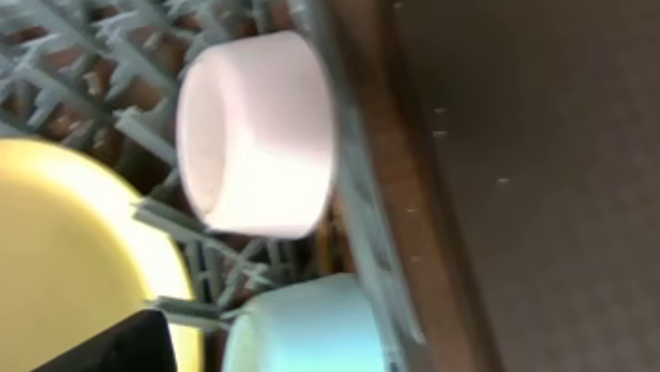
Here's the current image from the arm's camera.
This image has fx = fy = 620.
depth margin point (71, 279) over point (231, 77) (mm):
49
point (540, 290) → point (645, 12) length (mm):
212
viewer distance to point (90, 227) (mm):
380
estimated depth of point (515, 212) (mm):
388
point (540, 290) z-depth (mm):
372
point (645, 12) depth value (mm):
402
